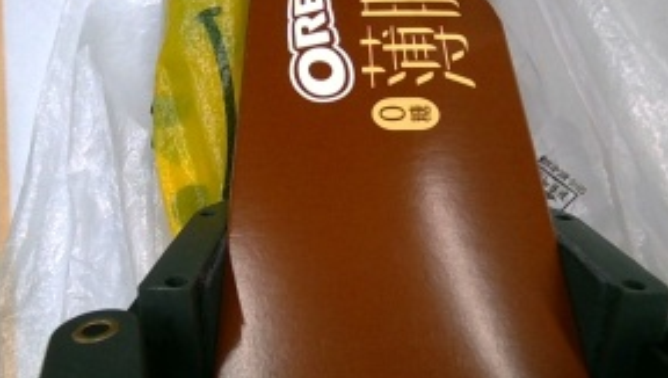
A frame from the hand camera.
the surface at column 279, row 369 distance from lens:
7.7 centimeters
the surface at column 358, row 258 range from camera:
8.8 centimeters
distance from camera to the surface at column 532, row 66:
17.1 centimeters
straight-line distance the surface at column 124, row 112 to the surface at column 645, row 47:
17.6 centimeters
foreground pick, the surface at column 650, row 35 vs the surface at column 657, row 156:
The surface at column 657, row 156
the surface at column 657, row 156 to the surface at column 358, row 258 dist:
11.5 centimeters
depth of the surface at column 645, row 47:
17.3 centimeters
